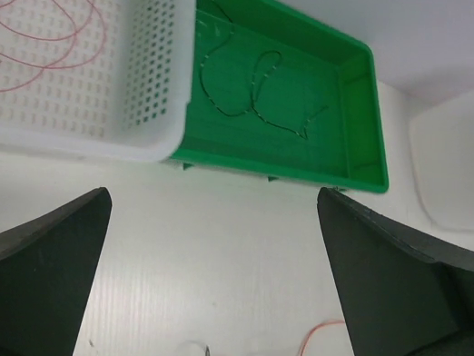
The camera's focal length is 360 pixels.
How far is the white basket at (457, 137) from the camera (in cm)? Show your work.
True size: about 23.2 cm
Edges: (457, 97), (457, 229)
Size in pixels = 229 - 97 = 132 px
Distance from the camera = focal length * true size / size in pixels = 360 * 23.2 / 132 = 63.3 cm
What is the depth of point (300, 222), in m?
0.494
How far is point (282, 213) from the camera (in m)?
0.482
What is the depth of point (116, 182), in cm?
37.8
